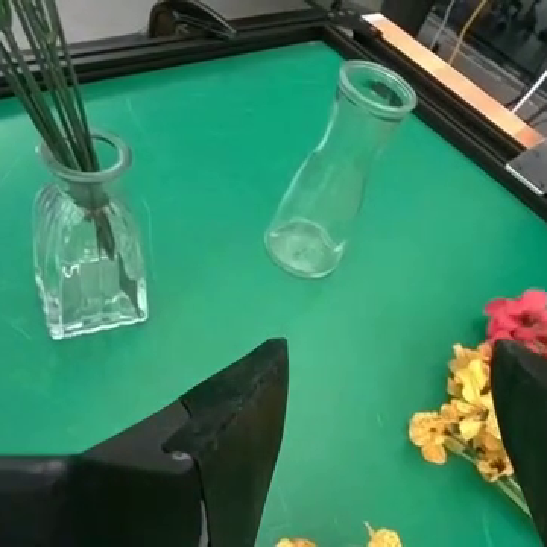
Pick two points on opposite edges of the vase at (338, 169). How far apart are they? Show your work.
True size ≈ 15.1 cm
Endpoints: (289, 272), (387, 68)
Size in pixels = √((387 − 289)² + (272 − 68)²) = 226 px
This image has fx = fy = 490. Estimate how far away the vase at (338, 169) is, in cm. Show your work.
Distance = focal length × true size ÷ size in pixels = 490 × 15.1 ÷ 226 = 32.7 cm
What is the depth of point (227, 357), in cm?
30.1
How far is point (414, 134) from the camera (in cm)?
54.2
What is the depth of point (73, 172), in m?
0.20
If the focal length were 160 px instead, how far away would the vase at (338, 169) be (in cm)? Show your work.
Distance = focal length × true size ÷ size in pixels = 160 × 15.1 ÷ 226 = 10.7 cm
